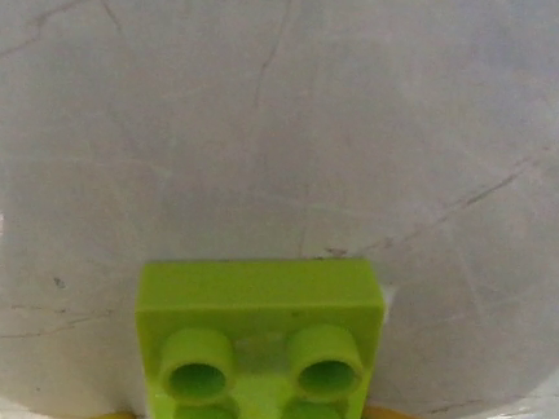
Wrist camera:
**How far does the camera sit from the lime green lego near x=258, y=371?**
6.8 cm.

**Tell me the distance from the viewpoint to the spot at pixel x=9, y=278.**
6.8 cm.

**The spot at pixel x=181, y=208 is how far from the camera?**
6.5 cm.

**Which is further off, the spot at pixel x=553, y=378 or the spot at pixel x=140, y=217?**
The spot at pixel x=553, y=378.

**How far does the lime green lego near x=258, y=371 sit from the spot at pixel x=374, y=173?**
3.0 cm.

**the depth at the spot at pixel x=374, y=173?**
6.5 cm.

